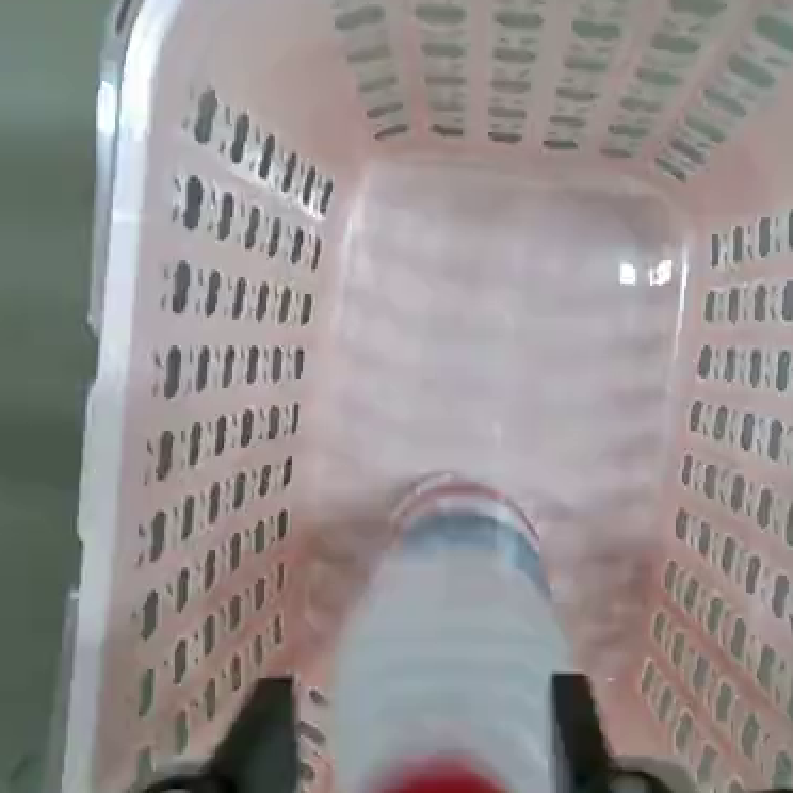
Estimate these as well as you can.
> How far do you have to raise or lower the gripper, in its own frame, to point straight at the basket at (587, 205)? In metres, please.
0.121 metres up.
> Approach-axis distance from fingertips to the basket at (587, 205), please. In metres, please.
~0.208 metres.
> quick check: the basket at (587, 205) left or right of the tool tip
Right.
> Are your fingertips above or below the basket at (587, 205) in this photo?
Below.
